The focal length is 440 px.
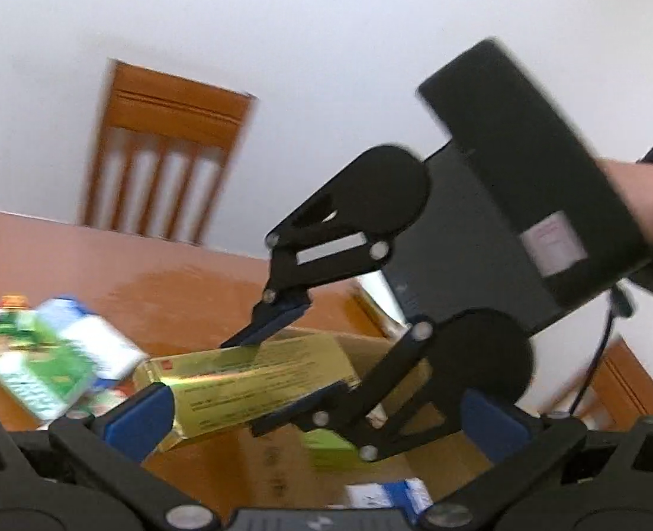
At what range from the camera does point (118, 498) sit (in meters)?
0.06

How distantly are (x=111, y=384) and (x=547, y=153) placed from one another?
38.8cm

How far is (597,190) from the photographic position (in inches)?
3.72

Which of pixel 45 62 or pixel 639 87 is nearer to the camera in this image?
pixel 45 62

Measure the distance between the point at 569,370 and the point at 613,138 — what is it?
2.445 ft

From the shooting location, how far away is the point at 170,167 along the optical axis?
110.1 cm

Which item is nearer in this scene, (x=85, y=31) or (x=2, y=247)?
(x=2, y=247)

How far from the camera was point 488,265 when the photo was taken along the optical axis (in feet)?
0.48

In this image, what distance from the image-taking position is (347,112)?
4.004 ft

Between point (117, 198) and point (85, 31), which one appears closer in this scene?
point (85, 31)

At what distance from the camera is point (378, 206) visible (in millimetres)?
170

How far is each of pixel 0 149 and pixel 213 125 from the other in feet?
1.87

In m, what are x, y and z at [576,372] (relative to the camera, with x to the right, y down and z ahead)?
(0.756, 0.317, 1.157)

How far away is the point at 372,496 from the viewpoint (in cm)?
37.5

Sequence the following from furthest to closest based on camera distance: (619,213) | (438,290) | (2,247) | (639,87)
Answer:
(639,87) → (2,247) → (438,290) → (619,213)

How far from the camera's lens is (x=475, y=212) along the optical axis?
0.486ft

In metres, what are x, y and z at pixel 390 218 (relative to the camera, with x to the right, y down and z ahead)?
(0.024, -0.018, 0.167)

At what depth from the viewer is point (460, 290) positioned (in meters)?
0.15

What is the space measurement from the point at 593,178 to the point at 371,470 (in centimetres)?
42.9

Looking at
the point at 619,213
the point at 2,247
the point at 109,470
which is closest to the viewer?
the point at 109,470

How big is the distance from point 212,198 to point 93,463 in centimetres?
116.2

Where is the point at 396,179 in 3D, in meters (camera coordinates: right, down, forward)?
(0.027, -0.033, 0.167)

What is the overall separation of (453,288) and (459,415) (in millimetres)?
44
